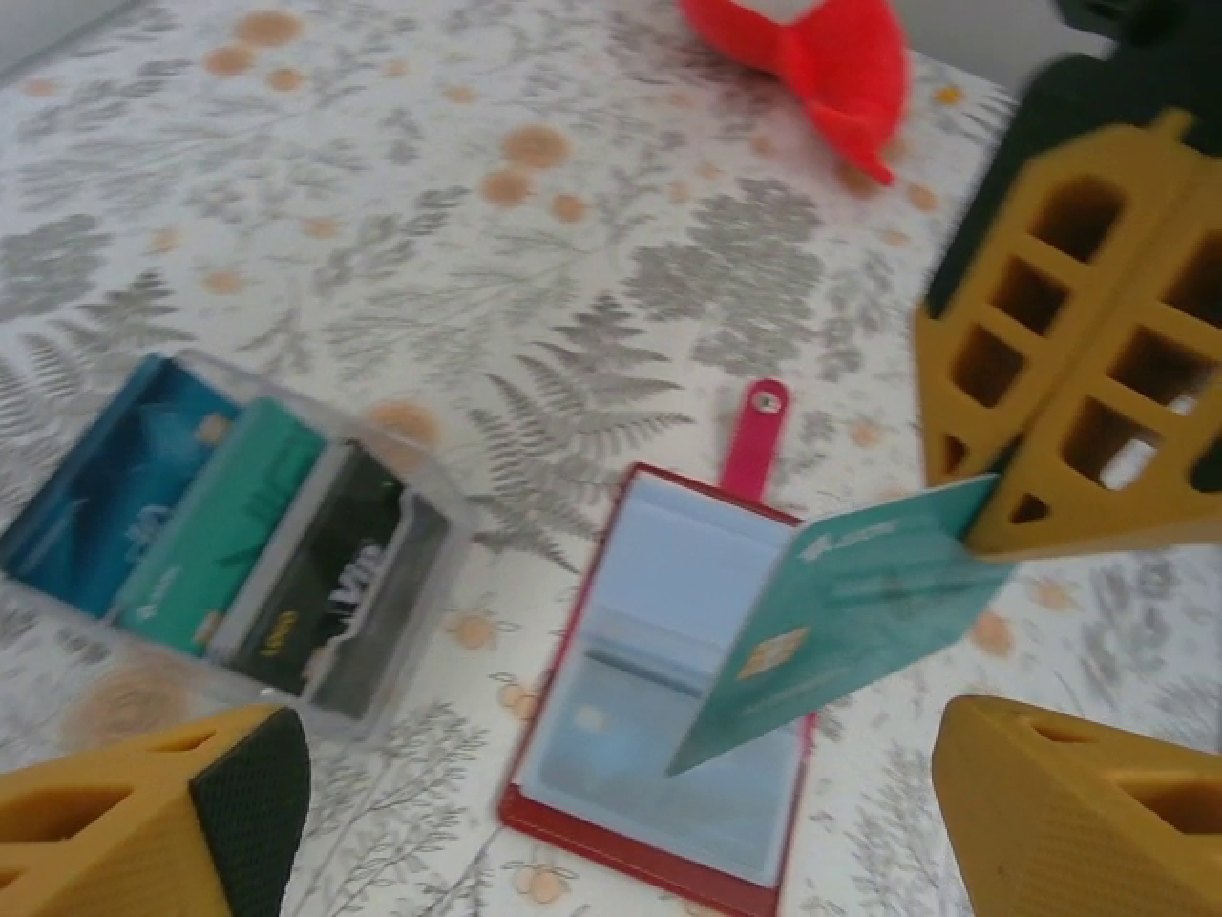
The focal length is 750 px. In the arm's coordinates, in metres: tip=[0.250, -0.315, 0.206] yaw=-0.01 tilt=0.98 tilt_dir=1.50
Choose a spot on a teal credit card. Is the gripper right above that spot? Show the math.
Teal credit card: pixel (841, 612)
Going straight down, the gripper lands at: (568, 842)
Error right in the picture ≈ 0.035 m
Error up in the picture ≈ 0.020 m
Picture right, in the arm's axes = (cos(yaw), sin(yaw)) = (cos(-0.01), sin(-0.01)) = (1.000, -0.010)
Picture up, in the arm's axes = (-sin(yaw), cos(yaw)) = (0.010, 1.000)
Move = error right · picture right + error up · picture up = 0.035 · (1.000, -0.010) + 0.020 · (0.010, 1.000) = (0.035, 0.020) m
New position = tip + move = (0.250, -0.315) + (0.035, 0.020) = (0.285, -0.295) m
Length of the move = √(0.035² + 0.020²) = 0.040 m
Lined up (within 0.02 m)? 0.040 ≥ 0.02, so no
